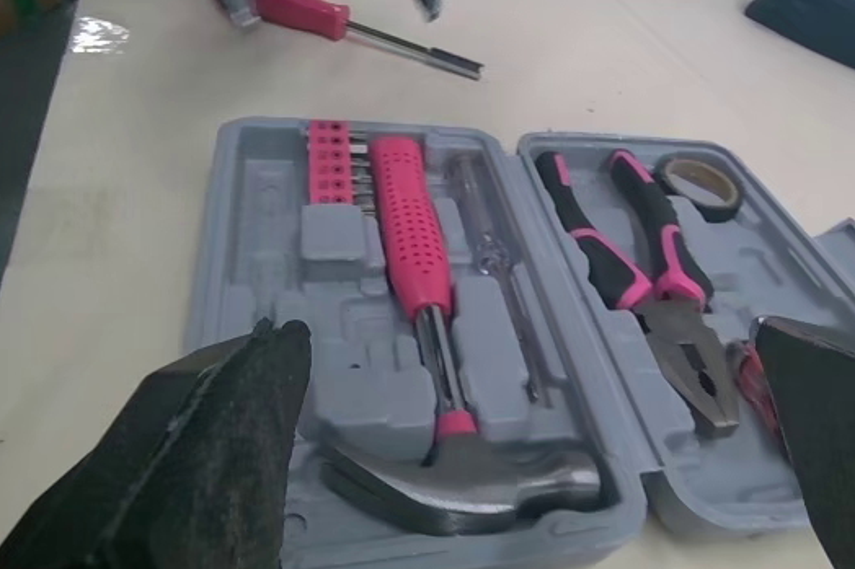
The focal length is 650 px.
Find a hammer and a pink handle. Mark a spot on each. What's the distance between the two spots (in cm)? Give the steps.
Hammer: pixel (467, 489), depth ~ 16.6 cm
Pink handle: pixel (416, 258), depth ~ 22.5 cm
Gap in the image plane ~ 6.4 cm
Depth gap = 22.5 - 16.6 = 5.9 cm
Straight-line distance = sqrt(gap in the image plane**2 + depth gap**2) = sqrt(6.4**2 + 5.9**2) = 8.7 cm
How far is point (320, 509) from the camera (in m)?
0.164
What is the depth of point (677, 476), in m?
0.181
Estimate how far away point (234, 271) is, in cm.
21.6
